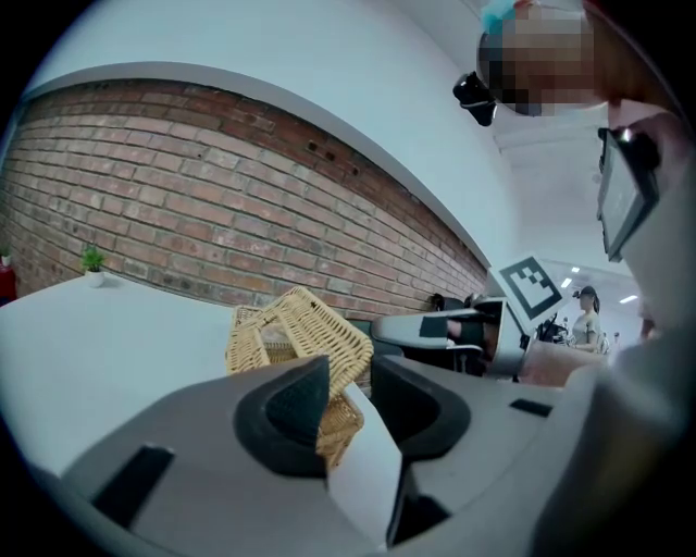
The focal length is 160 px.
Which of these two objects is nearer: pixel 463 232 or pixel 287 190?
pixel 287 190

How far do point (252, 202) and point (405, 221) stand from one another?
2.137 ft

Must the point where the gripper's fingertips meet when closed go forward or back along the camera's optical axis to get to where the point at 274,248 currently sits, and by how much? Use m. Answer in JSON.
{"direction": "forward", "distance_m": 0.391}

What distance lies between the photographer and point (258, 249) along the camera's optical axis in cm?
47.6

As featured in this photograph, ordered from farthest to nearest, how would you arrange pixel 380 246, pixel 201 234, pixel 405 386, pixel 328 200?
pixel 380 246 > pixel 328 200 > pixel 201 234 > pixel 405 386

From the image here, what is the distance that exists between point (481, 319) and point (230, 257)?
58.1cm

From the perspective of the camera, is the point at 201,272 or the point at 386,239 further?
the point at 386,239

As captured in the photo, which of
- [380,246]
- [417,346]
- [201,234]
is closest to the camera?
[417,346]

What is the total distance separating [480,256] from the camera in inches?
43.26

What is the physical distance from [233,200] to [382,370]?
0.57 meters

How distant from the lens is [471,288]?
4.313 ft

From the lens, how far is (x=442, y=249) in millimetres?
947

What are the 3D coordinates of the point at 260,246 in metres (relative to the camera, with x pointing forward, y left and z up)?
(0.477, 0.277, 0.092)

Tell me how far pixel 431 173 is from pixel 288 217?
622 mm

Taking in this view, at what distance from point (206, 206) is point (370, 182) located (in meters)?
0.60

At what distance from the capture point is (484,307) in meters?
0.11

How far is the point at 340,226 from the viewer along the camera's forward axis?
1.968ft

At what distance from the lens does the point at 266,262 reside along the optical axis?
49.5 cm

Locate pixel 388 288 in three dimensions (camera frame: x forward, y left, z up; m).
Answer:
(0.773, -0.195, -0.064)

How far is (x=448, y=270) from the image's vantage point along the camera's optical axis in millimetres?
1031

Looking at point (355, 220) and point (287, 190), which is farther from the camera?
point (355, 220)

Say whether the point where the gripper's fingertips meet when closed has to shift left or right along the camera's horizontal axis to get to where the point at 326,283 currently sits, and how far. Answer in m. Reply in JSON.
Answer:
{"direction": "left", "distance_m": 0.089}

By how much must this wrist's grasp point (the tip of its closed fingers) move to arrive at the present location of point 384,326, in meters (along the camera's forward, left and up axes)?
(0.028, -0.024, 0.008)

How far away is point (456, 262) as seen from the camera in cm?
106.9

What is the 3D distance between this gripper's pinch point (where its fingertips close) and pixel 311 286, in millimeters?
495

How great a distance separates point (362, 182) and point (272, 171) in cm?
34.4

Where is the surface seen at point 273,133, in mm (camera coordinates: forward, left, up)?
(417, 250, 476)
